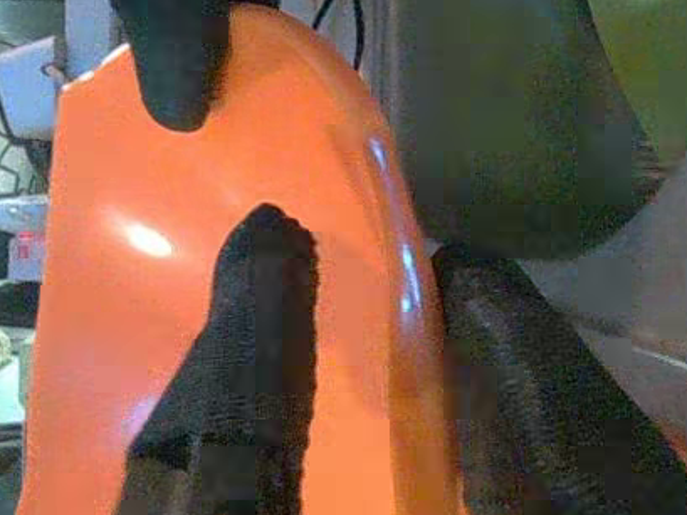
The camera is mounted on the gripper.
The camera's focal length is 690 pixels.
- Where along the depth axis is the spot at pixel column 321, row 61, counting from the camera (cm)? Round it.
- roughly 12 centimeters
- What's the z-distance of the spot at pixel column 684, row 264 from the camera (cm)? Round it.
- roughly 16 centimeters
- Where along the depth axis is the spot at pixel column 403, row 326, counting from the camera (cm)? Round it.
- roughly 9 centimeters
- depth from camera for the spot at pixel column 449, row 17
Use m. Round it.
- roughly 0.49 meters
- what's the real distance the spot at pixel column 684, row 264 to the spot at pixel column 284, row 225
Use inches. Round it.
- roughly 4 inches
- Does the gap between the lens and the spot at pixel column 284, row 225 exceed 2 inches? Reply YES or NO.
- YES
